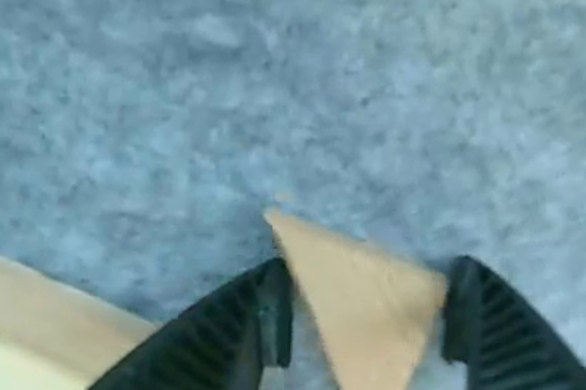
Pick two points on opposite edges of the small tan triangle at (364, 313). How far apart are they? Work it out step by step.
True size ≈ 2.5 cm
Edge pixels: (319, 333), (445, 278)
Apparent size = √((445 - 319)² + (333 - 278)²) = 137 px
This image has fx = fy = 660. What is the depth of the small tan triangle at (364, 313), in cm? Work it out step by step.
Depth = focal length · true size / apparent size = 660 · 2.5 / 137 = 12.0 cm
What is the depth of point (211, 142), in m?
0.116
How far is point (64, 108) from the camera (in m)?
0.115
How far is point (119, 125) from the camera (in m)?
0.116
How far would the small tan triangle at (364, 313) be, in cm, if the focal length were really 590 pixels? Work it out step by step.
Depth = focal length · true size / apparent size = 590 · 2.5 / 137 = 10.8 cm
